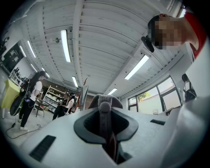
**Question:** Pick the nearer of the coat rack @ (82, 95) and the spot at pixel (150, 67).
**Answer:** coat rack @ (82, 95)

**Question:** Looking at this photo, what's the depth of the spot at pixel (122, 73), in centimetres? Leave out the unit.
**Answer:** 230.0

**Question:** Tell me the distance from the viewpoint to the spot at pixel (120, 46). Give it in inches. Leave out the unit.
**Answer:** 51.9

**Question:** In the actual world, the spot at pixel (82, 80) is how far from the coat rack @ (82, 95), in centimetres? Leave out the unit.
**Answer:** 277.7

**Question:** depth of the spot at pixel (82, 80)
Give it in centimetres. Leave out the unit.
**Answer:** 326.4

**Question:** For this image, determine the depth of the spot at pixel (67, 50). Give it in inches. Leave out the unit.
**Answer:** 47.2

